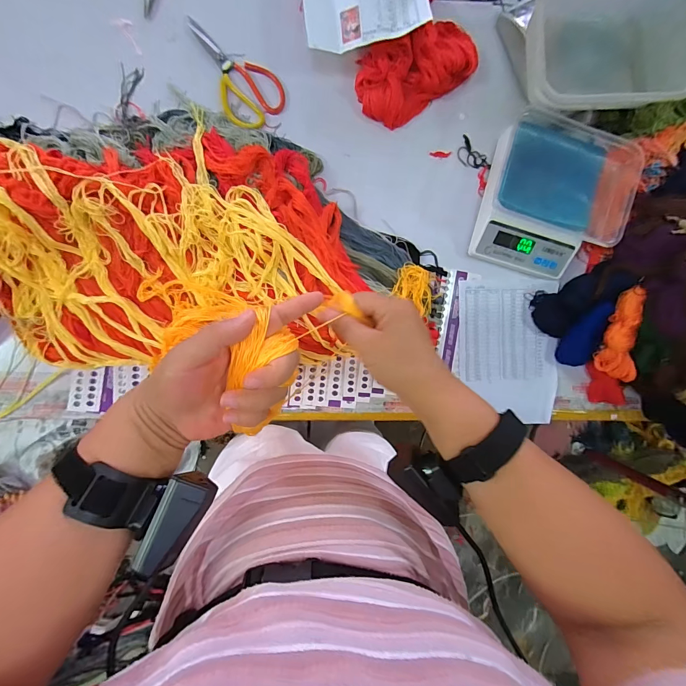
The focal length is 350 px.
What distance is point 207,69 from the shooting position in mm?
610

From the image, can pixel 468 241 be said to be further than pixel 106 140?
Yes

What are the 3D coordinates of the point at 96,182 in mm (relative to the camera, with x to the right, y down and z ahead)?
(-368, -240, 518)

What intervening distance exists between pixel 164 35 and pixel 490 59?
1.969 feet

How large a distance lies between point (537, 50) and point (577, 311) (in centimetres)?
46.2

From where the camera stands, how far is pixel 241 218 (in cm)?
56.7

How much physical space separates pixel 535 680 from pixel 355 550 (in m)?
0.134

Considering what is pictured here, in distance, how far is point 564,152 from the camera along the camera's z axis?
1.987 ft

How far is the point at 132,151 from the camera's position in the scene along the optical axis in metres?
0.562

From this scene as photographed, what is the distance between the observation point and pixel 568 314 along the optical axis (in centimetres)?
70.3

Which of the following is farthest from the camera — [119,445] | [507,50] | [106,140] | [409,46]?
[507,50]

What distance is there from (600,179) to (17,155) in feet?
3.243

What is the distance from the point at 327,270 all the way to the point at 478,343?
348 millimetres

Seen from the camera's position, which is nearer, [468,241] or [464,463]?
[464,463]

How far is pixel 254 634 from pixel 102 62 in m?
0.970

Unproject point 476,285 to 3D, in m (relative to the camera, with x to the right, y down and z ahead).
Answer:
(0.269, -0.115, 0.699)

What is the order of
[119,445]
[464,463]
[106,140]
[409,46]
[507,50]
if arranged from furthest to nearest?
[507,50] → [409,46] → [106,140] → [464,463] → [119,445]

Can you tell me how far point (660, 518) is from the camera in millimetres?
1564

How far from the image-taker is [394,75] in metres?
0.613

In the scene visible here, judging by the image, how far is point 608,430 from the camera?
1.408 m

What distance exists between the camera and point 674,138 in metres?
0.673

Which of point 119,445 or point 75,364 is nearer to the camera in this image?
point 119,445

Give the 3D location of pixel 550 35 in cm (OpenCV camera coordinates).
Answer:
(34.1, -50.7, 57.2)
